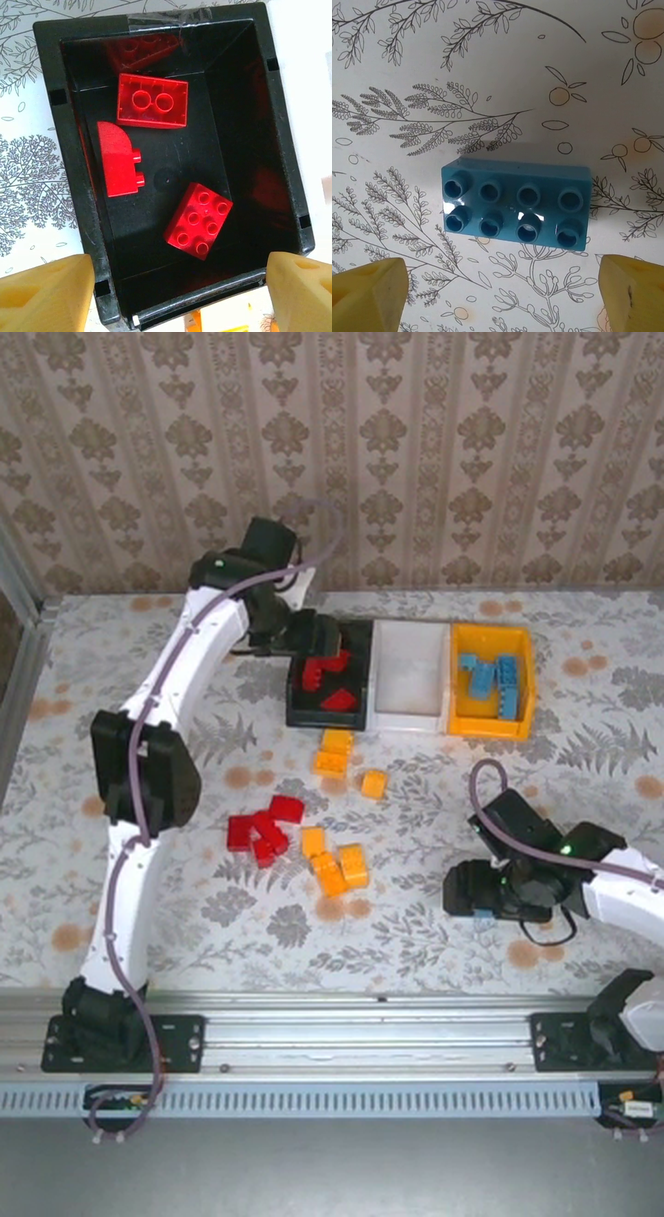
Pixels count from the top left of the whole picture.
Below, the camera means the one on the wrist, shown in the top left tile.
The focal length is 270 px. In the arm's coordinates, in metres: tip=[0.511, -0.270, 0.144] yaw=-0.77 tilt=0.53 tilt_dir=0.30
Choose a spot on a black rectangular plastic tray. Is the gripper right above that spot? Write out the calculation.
Black rectangular plastic tray: pixel (68, 159)
Going straight down, the gripper lands at: (139, 213)
Error right in the image ≈ -0.041 m
Error up in the image ≈ 0.038 m
Image right, in the arm's axes = (cos(yaw), sin(yaw)) = (cos(-0.77), sin(-0.77)) = (0.718, -0.696)
Image up, in the arm's axes = (-sin(yaw), cos(yaw)) = (0.696, 0.718)
Move = error right × image right + error up × image up = -0.041 × (0.718, -0.696) + 0.038 × (0.696, 0.718) = (-0.003, 0.056) m
New position = tip + move = (0.511, -0.270) + (-0.003, 0.056) = (0.508, -0.214) m
Distance to move = √((-0.003)² + 0.056²) = 0.056 m
Lined up (within 0.02 m)? 0.056 ≥ 0.02, so no
